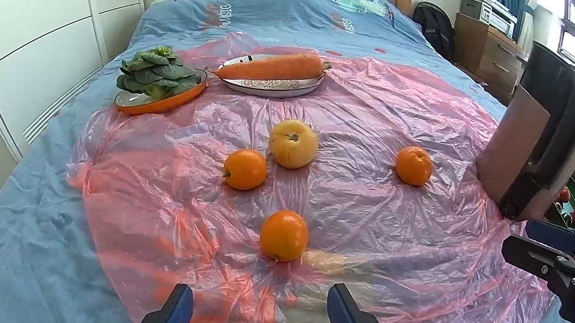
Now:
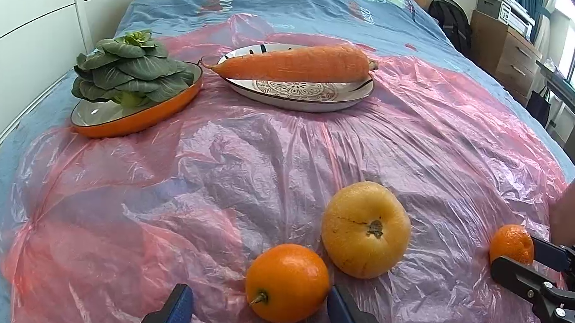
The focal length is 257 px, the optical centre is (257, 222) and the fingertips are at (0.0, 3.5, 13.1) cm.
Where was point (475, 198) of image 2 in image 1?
[385, 137]
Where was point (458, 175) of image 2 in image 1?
[373, 125]
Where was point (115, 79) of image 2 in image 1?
[150, 77]
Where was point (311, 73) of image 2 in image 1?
[277, 74]
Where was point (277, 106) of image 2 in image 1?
[254, 94]
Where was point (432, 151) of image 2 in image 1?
[356, 114]
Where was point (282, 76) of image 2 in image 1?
[259, 76]
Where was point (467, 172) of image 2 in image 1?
[383, 124]
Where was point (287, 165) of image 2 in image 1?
[255, 121]
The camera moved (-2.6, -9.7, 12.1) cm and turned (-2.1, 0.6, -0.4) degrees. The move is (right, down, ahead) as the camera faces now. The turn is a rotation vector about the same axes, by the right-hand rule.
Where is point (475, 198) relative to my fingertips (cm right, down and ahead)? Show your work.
Same point in image 1: (385, 137)
Lens distortion: too large to triangulate
Depth by eye ~ 16.0 cm
Right of the camera ~ 18.7 cm
Down from the camera ~ -2.1 cm
Offset = (right, down, depth) - fingertips = (18.7, -2.1, 16.0) - (0.0, 3.5, 13.1) = (18.7, -5.6, 2.9) cm
Is that point where the fingertips would close? no
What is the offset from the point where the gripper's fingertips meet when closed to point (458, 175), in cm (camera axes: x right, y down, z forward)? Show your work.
Same point in image 1: (373, 125)
Lens distortion: too large to triangulate
Depth by eye ~ 17.4 cm
Right of the camera ~ 17.8 cm
Down from the camera ~ -4.2 cm
Offset = (right, down, depth) - fingertips = (17.8, -4.2, 17.4) - (0.0, 3.5, 13.1) = (17.8, -7.7, 4.3) cm
Is that point where the fingertips would close? no
